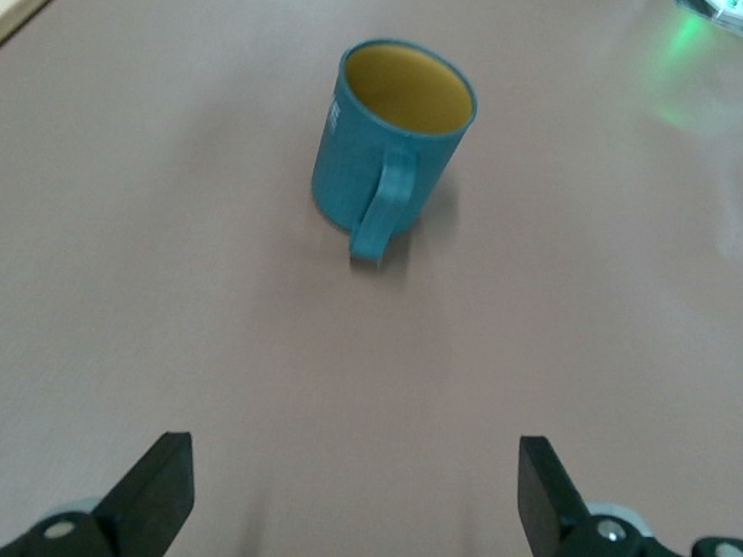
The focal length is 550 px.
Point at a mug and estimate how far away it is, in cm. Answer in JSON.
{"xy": [389, 153], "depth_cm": 28.7}
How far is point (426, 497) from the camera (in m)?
0.268
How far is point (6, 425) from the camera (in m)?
0.232
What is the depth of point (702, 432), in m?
0.342
